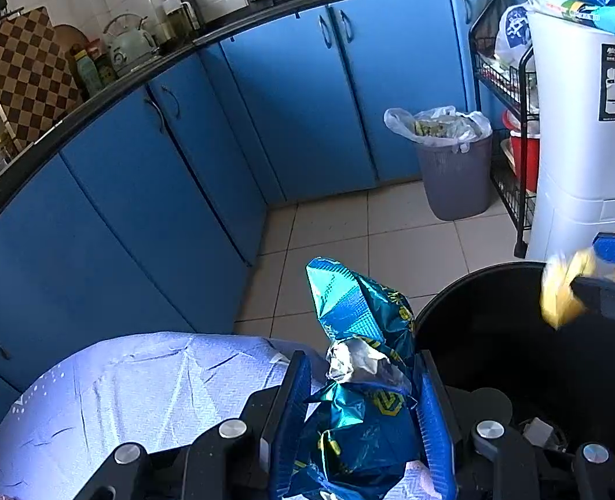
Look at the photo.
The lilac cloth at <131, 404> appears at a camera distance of nine inches.
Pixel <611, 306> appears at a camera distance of four inches.
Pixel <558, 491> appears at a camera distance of two inches.
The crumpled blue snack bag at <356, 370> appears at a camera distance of four inches.
